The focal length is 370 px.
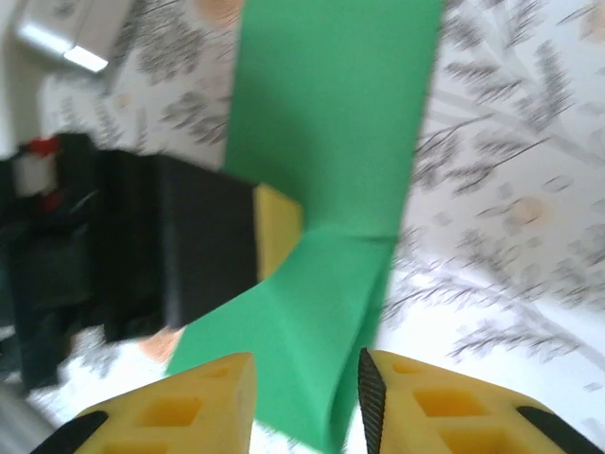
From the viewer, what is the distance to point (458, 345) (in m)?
0.146

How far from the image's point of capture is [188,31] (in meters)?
0.196

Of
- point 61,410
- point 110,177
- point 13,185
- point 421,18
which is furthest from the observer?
point 61,410

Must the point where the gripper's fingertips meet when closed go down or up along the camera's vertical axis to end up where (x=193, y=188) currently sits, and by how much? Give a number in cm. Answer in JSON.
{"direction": "up", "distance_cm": 4.8}

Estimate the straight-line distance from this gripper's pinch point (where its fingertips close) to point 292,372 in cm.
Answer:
9.4

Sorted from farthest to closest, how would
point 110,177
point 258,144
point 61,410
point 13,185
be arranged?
1. point 61,410
2. point 258,144
3. point 110,177
4. point 13,185

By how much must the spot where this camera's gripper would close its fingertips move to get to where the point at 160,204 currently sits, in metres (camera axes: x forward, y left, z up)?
(0.025, 0.048, 0.043)

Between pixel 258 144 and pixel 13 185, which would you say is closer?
pixel 13 185

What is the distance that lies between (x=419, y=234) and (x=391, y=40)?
3.14 inches

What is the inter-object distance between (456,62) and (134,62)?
0.178 metres

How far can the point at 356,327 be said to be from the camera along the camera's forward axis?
16.4cm

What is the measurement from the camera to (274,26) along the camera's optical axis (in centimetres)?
17.3

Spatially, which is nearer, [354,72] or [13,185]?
[13,185]

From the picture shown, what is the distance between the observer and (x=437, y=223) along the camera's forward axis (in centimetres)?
14.7

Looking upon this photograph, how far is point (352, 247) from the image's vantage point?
0.534 feet

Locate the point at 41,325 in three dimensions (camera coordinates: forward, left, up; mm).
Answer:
(90, 65, -24)

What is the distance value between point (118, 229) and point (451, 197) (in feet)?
0.395

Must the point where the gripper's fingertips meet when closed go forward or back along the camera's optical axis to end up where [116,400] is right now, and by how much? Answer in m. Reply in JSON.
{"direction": "back", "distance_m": 0.027}

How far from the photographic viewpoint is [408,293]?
153 millimetres

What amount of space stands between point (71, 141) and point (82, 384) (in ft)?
0.763

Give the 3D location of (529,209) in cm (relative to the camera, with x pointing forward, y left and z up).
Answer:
(13.2, -8.1, 0.6)

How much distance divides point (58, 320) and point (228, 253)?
53 millimetres

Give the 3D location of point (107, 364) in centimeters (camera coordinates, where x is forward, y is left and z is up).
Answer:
(24.4, 13.2, -9.2)

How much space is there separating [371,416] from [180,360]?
6.43 inches

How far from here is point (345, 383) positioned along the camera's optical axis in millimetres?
168

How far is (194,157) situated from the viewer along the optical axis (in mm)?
199

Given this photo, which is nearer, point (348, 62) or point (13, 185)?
point (13, 185)
